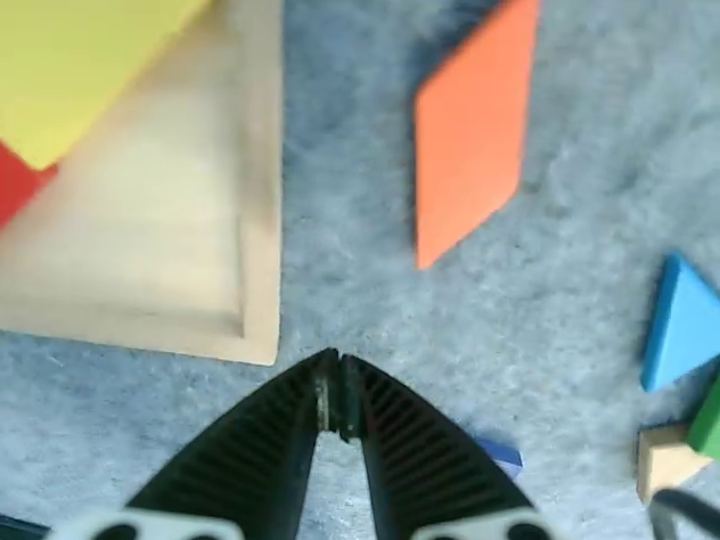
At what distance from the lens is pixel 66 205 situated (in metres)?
0.150

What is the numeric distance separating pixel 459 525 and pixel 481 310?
0.294 ft

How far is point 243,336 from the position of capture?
0.164 meters

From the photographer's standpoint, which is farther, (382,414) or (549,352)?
(549,352)

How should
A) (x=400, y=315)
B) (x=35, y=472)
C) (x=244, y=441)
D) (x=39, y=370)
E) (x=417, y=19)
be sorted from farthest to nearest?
(x=35, y=472)
(x=39, y=370)
(x=400, y=315)
(x=417, y=19)
(x=244, y=441)

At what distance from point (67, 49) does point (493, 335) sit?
13.9cm

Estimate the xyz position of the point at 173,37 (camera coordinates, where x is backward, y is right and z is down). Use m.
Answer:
(-0.118, -0.042, -0.053)

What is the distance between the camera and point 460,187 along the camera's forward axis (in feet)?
0.441

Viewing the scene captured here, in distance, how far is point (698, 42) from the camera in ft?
0.381

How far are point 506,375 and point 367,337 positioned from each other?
49 mm

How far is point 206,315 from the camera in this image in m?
0.166

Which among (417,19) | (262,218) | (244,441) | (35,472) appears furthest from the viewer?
(35,472)

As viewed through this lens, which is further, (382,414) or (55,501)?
(55,501)

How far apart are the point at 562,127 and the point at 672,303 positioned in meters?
0.061

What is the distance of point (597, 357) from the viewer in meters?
0.165

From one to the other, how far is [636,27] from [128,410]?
0.201 metres

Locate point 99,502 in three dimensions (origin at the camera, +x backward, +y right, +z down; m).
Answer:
(-0.228, -0.113, 0.101)

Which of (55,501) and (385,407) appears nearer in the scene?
(385,407)

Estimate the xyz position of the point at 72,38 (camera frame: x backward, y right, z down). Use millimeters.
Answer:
(-119, -65, -53)

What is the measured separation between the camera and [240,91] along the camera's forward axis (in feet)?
0.417

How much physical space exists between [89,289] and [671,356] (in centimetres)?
18.0

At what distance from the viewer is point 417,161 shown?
0.131 m

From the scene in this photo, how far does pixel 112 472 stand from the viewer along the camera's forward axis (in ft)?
0.707
